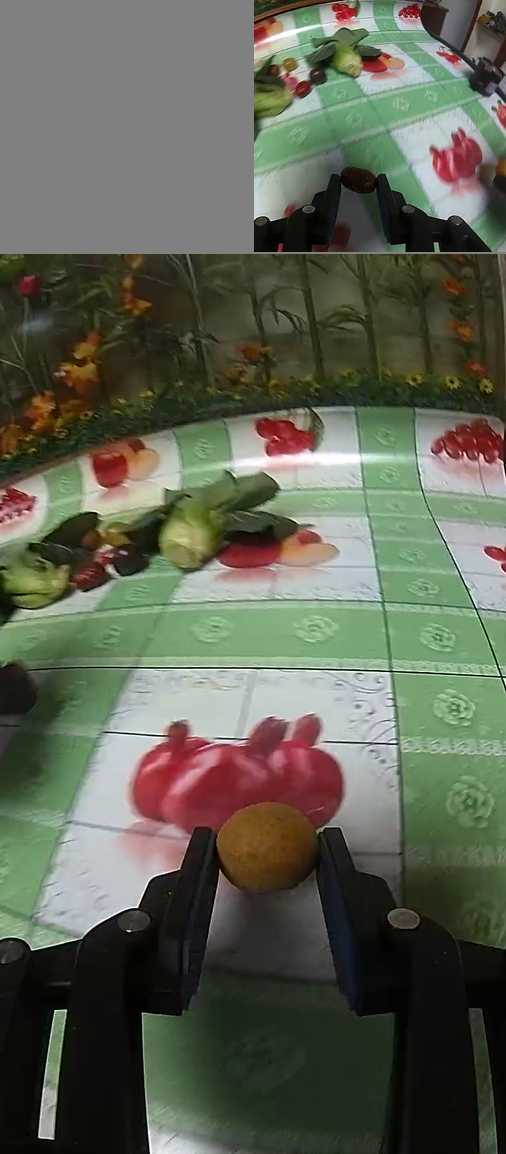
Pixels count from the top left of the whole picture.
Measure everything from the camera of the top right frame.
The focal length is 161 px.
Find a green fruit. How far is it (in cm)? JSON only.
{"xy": [290, 64], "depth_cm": 23.2}
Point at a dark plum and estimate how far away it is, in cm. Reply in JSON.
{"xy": [318, 76], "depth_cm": 21.1}
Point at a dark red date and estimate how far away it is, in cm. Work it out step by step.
Pixel: (358, 184)
Opposite edges: (355, 192), (362, 168)
Size in pixels = √((362 - 355)² + (192 - 168)²) = 25 px
True size ≈ 1.9 cm
Distance = focal length × true size / size in pixels = 161 × 1.9 / 25 = 12.2 cm
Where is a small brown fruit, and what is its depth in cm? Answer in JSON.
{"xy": [274, 69], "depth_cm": 22.3}
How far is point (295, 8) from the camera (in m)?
0.25
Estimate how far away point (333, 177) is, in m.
0.11
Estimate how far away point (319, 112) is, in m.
0.19
